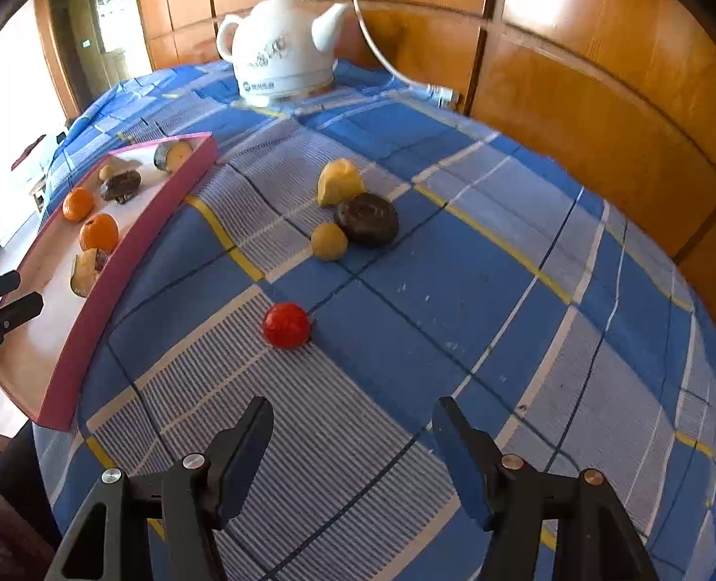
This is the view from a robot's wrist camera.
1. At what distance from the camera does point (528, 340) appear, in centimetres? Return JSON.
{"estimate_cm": 17.7}
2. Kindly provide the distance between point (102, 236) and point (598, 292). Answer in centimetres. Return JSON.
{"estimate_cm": 42.1}
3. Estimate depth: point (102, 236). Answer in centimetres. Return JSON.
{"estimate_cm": 18.0}
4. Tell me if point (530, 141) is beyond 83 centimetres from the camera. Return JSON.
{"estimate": false}
